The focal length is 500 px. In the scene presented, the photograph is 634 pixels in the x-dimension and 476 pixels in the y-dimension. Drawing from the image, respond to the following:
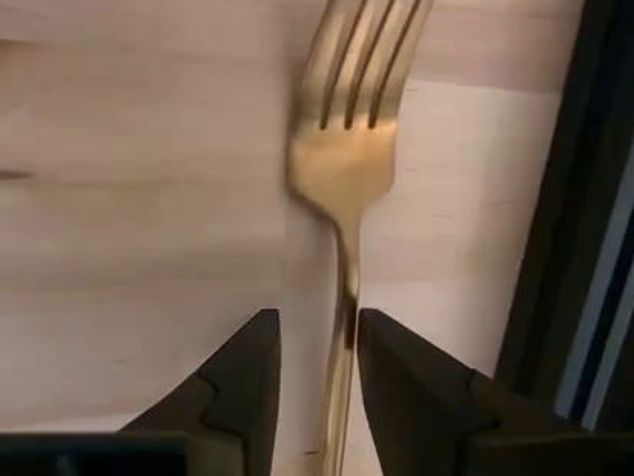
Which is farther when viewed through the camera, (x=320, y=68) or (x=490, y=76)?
(x=490, y=76)

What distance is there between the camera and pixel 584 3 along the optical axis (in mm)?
131

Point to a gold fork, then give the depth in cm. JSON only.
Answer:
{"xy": [350, 132], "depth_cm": 10.2}

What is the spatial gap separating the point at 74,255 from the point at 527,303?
0.395 feet

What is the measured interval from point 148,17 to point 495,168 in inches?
3.67

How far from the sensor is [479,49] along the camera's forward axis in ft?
0.402

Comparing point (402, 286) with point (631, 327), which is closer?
point (402, 286)

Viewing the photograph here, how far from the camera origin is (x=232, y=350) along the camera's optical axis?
0.264ft

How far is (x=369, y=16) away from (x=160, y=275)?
0.218ft

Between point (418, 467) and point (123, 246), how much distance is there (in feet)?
0.223

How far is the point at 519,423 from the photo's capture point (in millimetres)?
62

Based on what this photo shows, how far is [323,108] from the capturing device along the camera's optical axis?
0.324 feet

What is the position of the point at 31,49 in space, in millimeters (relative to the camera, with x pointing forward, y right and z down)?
(82, -50, -33)

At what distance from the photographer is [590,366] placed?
0.493ft

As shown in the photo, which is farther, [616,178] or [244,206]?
[616,178]

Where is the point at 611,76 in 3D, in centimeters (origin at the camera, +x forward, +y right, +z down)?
(12.8, 7.3, -4.0)

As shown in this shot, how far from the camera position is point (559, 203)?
138mm

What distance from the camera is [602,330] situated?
0.488 feet
